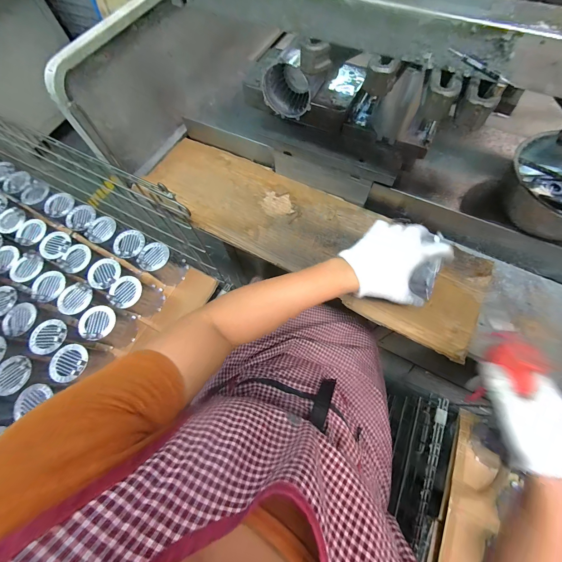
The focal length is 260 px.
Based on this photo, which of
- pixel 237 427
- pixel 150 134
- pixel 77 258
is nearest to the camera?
pixel 237 427

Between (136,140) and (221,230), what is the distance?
33.7 cm

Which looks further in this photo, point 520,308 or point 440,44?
point 520,308

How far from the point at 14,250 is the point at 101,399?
84.9cm

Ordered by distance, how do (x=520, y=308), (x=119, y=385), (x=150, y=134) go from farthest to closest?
(x=150, y=134), (x=520, y=308), (x=119, y=385)

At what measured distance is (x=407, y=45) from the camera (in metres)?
0.26

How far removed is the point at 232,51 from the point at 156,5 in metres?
0.22

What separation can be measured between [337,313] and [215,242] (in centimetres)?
87.9

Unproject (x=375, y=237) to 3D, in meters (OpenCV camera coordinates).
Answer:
(0.139, -0.063, 0.389)

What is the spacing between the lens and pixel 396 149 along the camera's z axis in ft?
1.58

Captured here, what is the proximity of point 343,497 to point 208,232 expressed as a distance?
0.49 metres

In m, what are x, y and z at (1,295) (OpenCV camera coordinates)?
(-0.741, 0.039, 0.703)

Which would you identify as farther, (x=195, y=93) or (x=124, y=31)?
(x=195, y=93)

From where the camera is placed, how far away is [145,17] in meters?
0.51

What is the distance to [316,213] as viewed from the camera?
1.803 feet

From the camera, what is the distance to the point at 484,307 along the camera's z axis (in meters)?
0.46

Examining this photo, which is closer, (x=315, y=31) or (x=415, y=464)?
(x=315, y=31)

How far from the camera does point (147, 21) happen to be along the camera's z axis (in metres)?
0.51

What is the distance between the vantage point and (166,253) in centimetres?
72.1

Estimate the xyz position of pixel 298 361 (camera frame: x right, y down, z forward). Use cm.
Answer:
(3.7, 16.6, 55.0)

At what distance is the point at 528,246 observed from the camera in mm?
481

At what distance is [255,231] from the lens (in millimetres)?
539

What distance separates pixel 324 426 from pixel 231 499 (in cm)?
22.8
